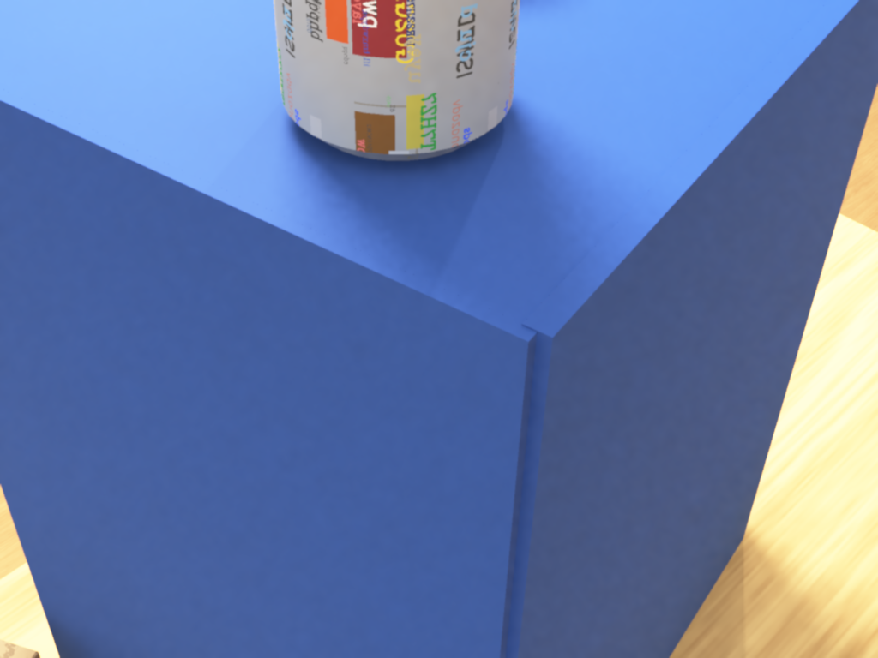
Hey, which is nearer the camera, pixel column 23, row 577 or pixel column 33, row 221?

Pixel column 33, row 221 is closer.

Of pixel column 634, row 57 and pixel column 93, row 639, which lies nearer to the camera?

The closer one is pixel column 634, row 57.

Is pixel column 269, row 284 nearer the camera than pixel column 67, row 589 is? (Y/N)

Y

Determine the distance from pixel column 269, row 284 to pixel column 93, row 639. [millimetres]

About 285 mm, straight-line.

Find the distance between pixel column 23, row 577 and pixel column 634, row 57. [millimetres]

~415 mm

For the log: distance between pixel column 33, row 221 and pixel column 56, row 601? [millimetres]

231 mm or so.

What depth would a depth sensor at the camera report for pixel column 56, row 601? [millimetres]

Roughly 521 mm.

